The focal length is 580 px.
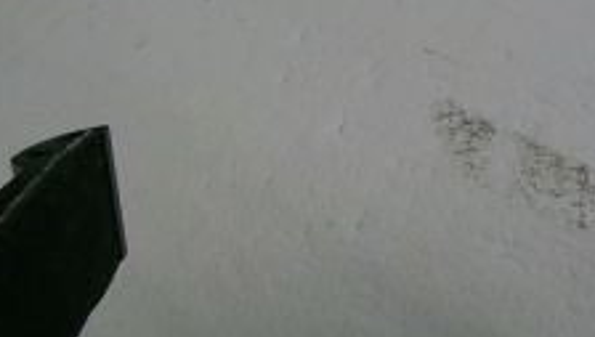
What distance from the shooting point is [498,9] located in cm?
19.6

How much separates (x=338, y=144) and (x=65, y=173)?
98mm

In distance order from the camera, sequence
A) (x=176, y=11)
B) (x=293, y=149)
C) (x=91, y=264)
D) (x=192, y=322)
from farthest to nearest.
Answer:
(x=176, y=11)
(x=293, y=149)
(x=192, y=322)
(x=91, y=264)

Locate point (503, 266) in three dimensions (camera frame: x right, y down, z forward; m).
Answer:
(0.051, 0.024, 0.143)

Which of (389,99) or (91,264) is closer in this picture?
(91,264)

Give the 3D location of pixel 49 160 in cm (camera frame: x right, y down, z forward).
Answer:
(-3.3, -0.1, 8.0)

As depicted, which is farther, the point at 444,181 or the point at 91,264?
the point at 444,181

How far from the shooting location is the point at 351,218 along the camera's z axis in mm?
155

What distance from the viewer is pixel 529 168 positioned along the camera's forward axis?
15.8cm

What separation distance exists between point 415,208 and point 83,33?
133mm

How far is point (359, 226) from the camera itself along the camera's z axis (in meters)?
0.153

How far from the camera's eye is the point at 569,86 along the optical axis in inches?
6.83

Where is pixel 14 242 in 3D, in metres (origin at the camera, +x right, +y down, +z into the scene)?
(-0.033, 0.009, 0.070)

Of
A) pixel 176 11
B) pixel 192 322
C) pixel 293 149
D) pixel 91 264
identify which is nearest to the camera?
pixel 91 264

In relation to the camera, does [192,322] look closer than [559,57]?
Yes

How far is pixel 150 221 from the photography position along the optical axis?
16.0 cm

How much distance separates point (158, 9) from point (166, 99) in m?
0.045

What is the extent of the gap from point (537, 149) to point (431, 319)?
0.060m

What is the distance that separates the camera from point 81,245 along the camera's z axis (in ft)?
0.279

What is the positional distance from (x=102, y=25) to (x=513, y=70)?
0.470ft

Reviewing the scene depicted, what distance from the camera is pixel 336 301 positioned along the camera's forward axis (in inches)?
5.61

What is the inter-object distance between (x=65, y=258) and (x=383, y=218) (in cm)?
9.1

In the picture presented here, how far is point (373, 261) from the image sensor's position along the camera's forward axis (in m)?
0.147
